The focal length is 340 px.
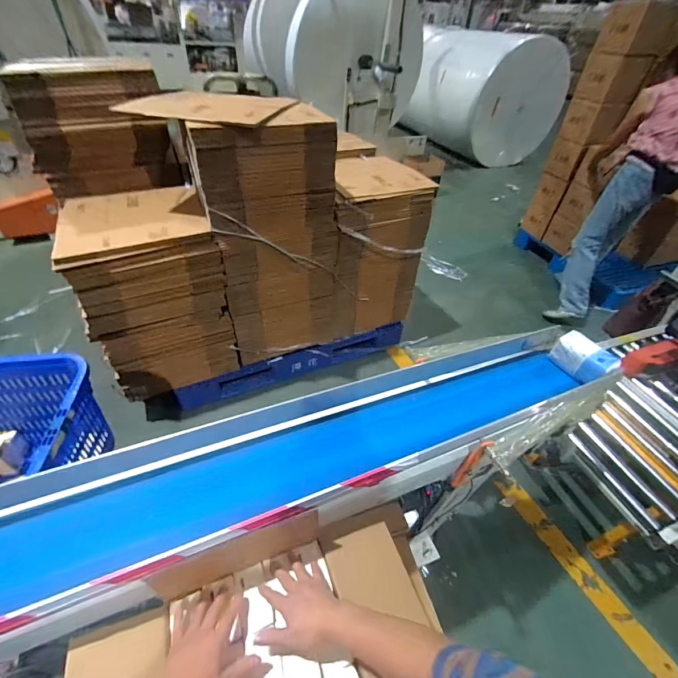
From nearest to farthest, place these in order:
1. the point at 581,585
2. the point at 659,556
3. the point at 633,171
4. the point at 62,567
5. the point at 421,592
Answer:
the point at 62,567
the point at 421,592
the point at 581,585
the point at 659,556
the point at 633,171

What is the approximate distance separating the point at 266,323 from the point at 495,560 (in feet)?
4.457

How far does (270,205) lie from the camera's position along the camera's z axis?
131.2 centimetres

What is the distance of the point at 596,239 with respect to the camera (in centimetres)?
208.8

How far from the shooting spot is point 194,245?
50.32 inches

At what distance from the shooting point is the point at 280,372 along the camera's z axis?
1.817 metres

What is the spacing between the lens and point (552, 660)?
117.0 cm

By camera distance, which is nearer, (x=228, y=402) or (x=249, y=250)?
(x=249, y=250)

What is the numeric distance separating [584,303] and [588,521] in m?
1.396

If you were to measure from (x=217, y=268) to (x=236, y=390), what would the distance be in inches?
26.41

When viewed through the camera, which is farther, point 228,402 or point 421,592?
point 228,402

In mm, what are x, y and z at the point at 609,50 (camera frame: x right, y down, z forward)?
(1538, -1638, 1957)

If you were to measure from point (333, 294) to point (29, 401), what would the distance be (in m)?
1.221

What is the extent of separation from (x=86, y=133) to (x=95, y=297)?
0.683 meters

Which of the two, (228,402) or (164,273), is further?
(228,402)

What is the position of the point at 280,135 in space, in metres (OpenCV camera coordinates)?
(-0.194, -0.677, 1.147)

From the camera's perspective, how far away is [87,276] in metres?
1.179

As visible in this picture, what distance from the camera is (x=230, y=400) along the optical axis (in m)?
1.756

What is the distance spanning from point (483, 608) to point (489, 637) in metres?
0.085

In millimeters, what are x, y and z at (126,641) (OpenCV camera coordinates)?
(-314, 447, 509)

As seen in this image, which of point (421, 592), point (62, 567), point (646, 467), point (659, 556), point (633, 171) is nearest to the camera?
point (62, 567)

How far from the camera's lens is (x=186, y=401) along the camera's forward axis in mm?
1673

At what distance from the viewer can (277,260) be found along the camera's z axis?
4.830ft
